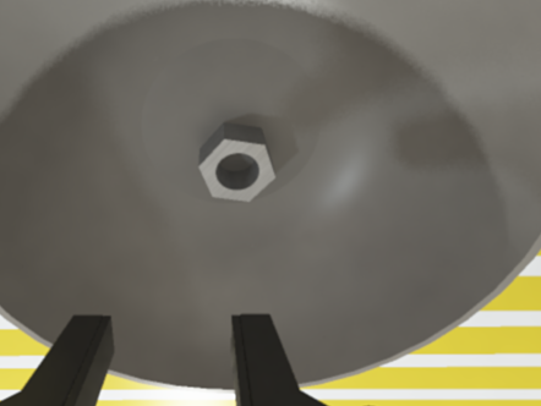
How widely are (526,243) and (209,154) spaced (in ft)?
0.333

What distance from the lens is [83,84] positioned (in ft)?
0.459

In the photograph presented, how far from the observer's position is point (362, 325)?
17.4 centimetres

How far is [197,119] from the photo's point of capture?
0.164 m

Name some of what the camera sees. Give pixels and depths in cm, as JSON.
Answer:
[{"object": "nut", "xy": [241, 179], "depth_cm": 17.5}, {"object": "bowl", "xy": [287, 32], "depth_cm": 14.8}]

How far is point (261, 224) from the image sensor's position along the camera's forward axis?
0.194 m

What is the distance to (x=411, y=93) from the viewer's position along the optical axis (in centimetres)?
15.1

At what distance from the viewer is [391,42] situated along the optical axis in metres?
0.142

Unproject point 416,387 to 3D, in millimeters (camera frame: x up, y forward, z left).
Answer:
(-129, 308, -100)

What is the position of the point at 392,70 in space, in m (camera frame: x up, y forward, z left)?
(0.042, 0.150, -0.038)

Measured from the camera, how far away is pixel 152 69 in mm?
149

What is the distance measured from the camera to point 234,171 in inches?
7.05
